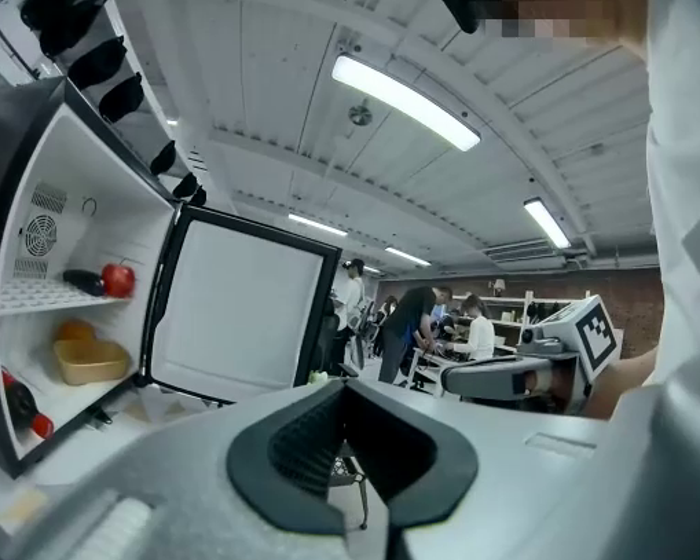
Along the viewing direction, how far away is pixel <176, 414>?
Somewhere near 0.35 m.
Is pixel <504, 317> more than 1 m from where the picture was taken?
yes
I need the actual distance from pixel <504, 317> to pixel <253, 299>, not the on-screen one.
I'd say 4.26 m.
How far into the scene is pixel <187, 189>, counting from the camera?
About 1.34 m.
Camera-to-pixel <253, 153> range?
Estimated at 2.35 m.
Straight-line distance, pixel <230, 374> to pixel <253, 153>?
They're about 2.89 m apart.
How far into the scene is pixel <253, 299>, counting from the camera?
Depth: 0.46 m.
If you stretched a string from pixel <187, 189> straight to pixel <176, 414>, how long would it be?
Roughly 1.72 m.
